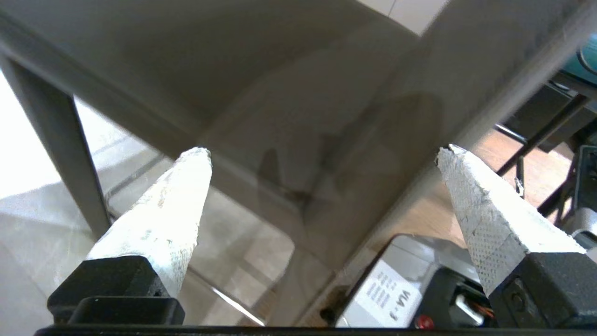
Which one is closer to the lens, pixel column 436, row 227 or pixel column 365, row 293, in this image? Pixel column 365, row 293
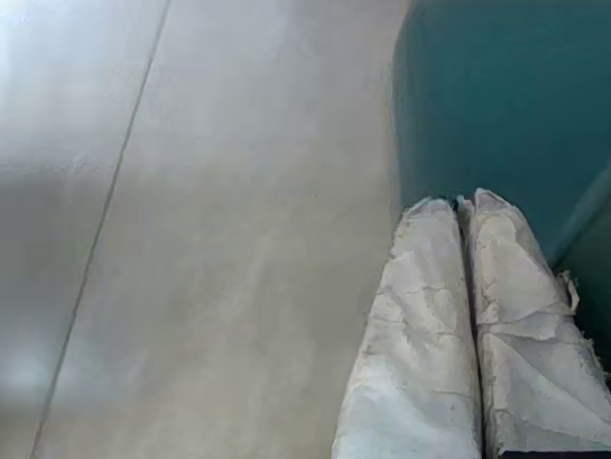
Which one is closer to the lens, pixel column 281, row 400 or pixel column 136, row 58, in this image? Pixel column 281, row 400
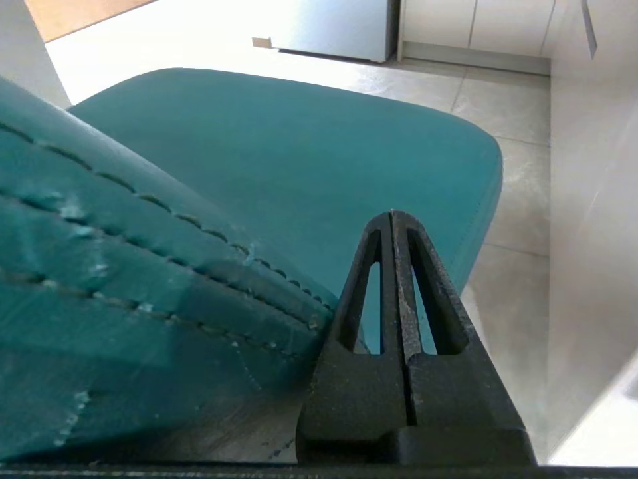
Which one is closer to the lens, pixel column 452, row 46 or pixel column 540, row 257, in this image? Pixel column 540, row 257
